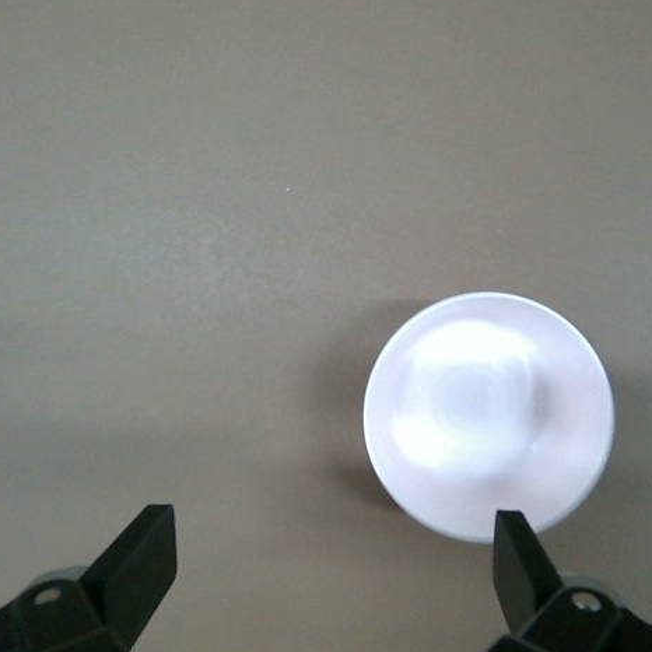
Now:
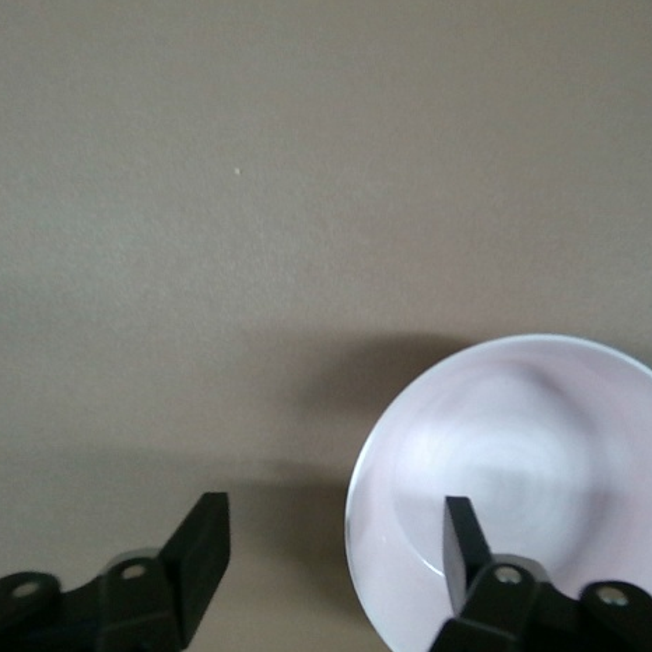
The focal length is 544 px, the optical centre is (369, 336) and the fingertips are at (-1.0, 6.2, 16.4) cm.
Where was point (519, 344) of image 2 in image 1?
[483, 299]
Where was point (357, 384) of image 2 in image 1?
[370, 336]
